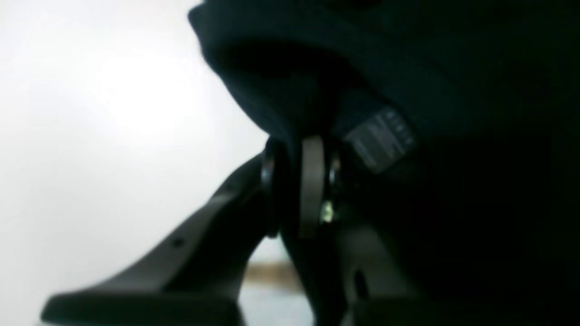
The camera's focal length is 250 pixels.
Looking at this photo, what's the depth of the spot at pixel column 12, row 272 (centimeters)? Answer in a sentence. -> The range from the camera to the spot at pixel column 12, row 272 is 12.1 centimetres.
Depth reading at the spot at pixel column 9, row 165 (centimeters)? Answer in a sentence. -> Looking through the camera, the spot at pixel column 9, row 165 is about 11.0 centimetres away.
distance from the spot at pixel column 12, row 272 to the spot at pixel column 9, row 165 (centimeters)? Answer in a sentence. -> The estimated distance from the spot at pixel column 9, row 165 to the spot at pixel column 12, row 272 is 5.7 centimetres.
